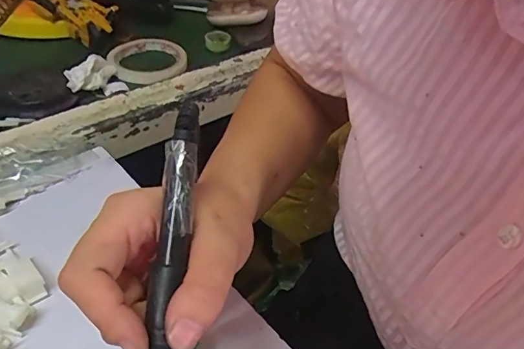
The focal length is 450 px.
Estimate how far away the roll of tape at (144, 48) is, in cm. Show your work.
Edges: (116, 75), (186, 52)
Actual span ≈ 9.1 cm
Span in the image = sqrt((186 - 116)^2 + (75 - 52)^2) = 74 px
Depth = focal length * actual span / span in the image = 450 * 9.1 / 74 = 55.3 cm
